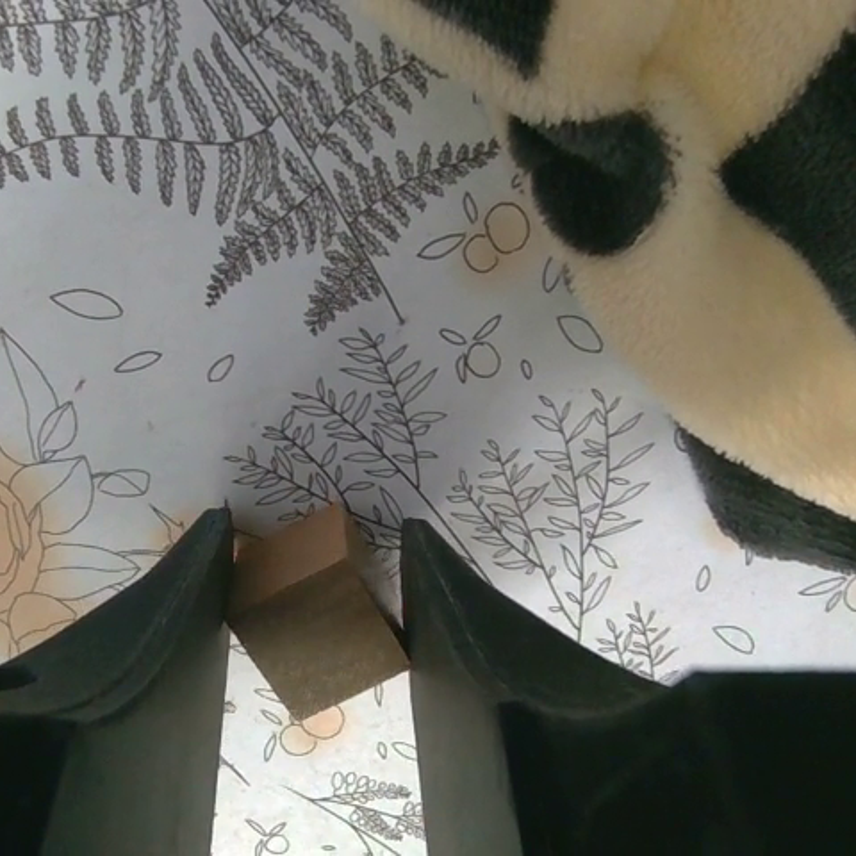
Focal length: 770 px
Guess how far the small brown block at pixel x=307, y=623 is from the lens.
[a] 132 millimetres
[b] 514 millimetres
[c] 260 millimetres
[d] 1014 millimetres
[a] 132 millimetres
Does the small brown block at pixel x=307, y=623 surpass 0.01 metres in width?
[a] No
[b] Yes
[b] Yes
